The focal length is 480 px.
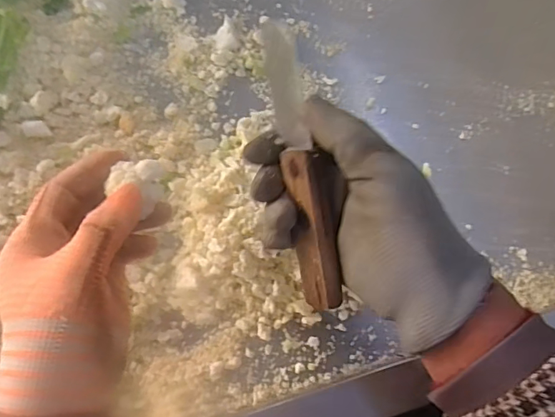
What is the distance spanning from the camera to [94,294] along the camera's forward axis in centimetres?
25.4

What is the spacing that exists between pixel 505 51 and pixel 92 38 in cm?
42.7

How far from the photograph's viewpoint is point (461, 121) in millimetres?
481

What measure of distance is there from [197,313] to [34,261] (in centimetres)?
18.3

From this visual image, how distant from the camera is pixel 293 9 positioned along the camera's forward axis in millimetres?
518

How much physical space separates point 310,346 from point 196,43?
32.1cm

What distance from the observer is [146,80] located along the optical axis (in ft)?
1.632

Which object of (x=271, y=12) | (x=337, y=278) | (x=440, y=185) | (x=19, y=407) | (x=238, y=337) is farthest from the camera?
(x=271, y=12)

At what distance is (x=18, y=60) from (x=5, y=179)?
121 millimetres

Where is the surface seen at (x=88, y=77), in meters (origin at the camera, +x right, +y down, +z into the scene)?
(-0.187, -0.130, 0.476)

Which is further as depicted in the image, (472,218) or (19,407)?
(472,218)

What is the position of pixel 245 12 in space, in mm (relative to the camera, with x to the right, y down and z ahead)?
(-34, -212, 519)

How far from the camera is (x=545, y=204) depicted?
1.543 feet

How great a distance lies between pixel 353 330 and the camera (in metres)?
0.421

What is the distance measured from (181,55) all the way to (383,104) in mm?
212

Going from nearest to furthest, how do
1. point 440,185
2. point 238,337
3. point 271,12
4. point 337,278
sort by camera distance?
point 337,278 < point 238,337 < point 440,185 < point 271,12

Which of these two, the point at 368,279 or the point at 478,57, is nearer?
the point at 368,279

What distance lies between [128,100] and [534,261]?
41.9cm

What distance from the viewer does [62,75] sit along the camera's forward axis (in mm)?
465

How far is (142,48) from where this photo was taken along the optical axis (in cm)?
50.7

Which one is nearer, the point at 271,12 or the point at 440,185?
the point at 440,185

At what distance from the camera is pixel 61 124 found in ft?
1.503

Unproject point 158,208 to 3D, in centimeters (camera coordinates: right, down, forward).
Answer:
(-8.0, 0.0, 32.2)
